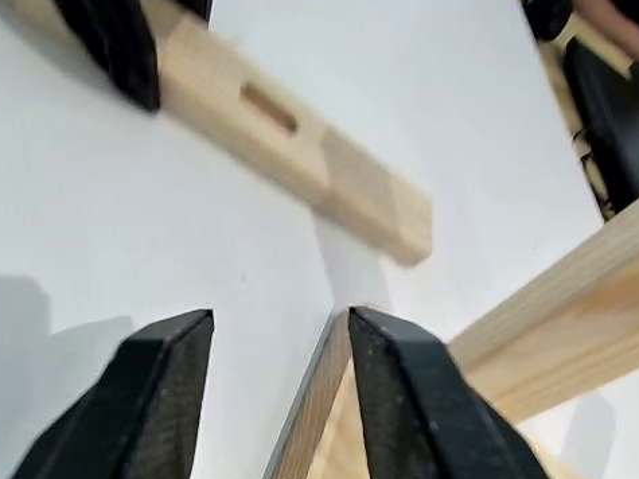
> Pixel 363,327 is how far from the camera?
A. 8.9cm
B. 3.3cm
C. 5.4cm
A
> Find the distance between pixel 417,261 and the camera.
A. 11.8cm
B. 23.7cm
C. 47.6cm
B
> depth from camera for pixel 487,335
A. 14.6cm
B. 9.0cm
A
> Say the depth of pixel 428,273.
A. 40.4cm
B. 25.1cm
B
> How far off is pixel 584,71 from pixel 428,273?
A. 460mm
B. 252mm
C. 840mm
A
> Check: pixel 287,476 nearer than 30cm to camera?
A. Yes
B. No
A
